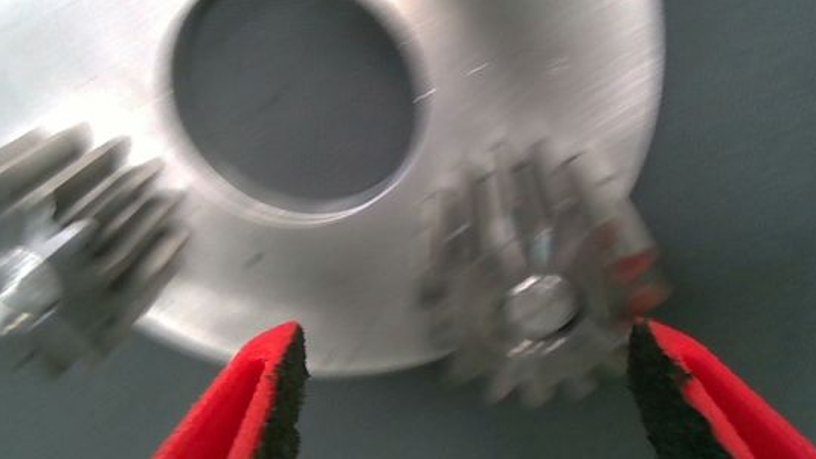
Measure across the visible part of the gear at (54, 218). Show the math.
Physical size: about 4.4 cm
Edges: (54, 134), (54, 371)
Size in the image = 371 - 134 = 237 px
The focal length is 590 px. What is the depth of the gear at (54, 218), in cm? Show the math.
Distance = focal length * physical size / size in the image = 590 * 4.4 / 237 = 11.0 cm
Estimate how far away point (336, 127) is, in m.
0.124
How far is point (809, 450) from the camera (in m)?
0.063
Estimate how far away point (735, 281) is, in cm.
13.4
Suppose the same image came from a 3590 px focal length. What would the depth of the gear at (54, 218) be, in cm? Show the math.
Distance = focal length * physical size / size in the image = 3590 * 4.4 / 237 = 66.6 cm
